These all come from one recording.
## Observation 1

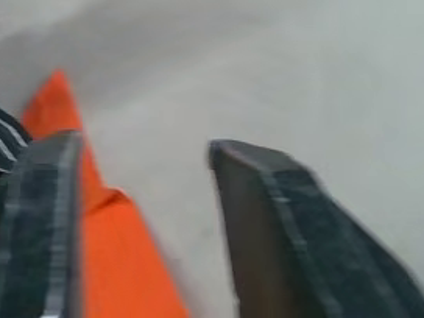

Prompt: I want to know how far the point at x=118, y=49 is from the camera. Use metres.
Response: Roughly 0.216m

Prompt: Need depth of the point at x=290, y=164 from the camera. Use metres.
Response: Roughly 0.088m

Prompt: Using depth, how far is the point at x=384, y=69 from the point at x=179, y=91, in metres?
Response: Roughly 0.062m

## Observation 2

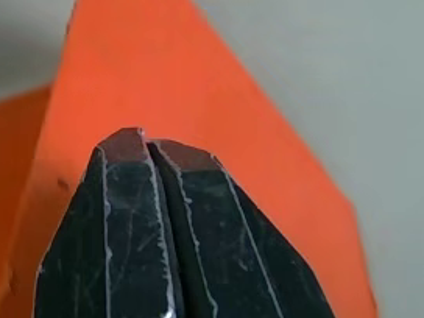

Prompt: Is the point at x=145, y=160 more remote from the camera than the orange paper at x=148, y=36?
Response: No

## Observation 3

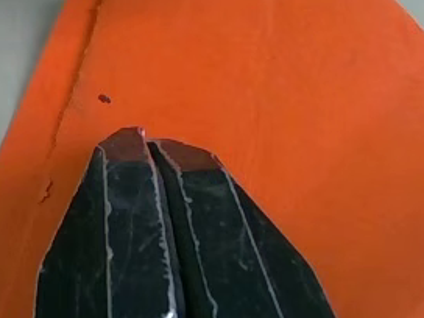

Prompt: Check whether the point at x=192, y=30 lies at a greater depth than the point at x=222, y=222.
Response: Yes

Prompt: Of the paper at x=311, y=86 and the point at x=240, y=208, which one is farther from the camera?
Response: The paper at x=311, y=86

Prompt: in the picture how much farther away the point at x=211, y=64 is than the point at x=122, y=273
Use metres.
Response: Roughly 0.056m

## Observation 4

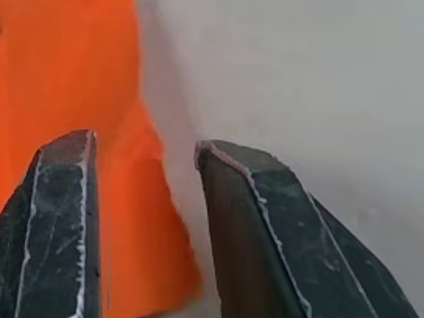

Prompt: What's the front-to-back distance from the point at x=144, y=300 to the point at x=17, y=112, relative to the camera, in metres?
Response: Roughly 0.033m

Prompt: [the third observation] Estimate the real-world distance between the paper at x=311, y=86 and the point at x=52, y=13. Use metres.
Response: Roughly 0.055m

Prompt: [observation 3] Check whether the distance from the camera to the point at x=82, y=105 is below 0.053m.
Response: No

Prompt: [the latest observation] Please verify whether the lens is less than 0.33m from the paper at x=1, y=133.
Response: Yes

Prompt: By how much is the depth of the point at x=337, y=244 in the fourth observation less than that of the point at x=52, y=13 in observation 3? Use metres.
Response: 0.048m

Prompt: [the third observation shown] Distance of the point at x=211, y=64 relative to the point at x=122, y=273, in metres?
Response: Roughly 0.064m

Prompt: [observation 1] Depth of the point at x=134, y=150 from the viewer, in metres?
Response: Roughly 0.185m

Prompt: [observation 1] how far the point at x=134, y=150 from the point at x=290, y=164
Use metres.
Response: Roughly 0.103m

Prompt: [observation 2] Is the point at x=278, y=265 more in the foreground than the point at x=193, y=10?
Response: Yes

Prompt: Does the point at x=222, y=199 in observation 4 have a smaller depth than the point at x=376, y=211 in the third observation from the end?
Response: Yes

